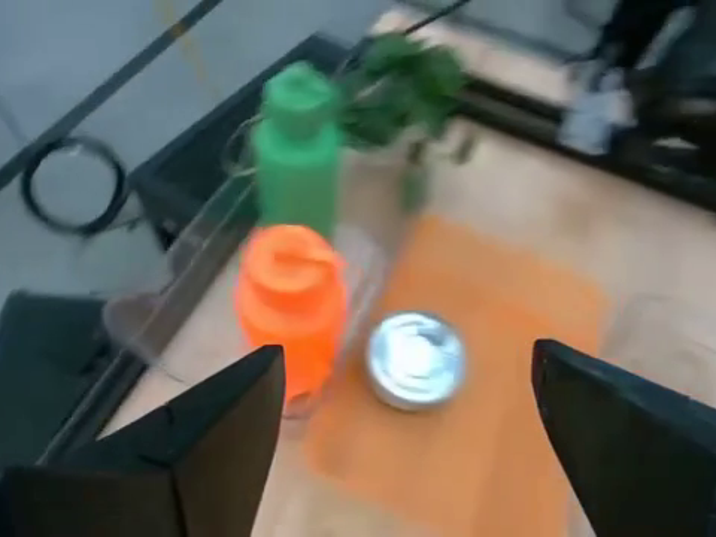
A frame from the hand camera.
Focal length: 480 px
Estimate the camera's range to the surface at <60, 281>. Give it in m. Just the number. 1.36
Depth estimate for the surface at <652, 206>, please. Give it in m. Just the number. 0.58
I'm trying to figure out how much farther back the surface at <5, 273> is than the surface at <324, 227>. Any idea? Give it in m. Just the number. 0.88
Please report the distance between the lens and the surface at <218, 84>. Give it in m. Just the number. 1.78
